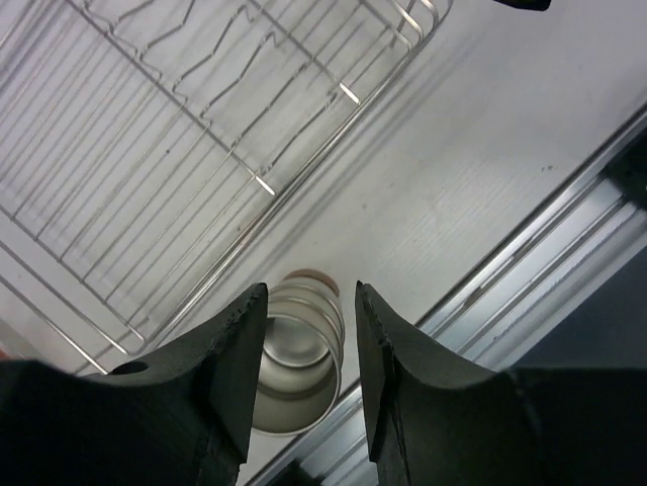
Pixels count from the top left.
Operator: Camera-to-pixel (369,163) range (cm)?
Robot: 36.6cm
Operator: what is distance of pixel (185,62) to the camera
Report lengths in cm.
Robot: 36.4cm
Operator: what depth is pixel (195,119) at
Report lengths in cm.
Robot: 37.1cm
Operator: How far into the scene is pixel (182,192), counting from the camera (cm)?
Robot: 38.1cm
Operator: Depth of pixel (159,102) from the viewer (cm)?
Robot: 37.1cm
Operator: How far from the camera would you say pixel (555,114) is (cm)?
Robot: 35.0cm
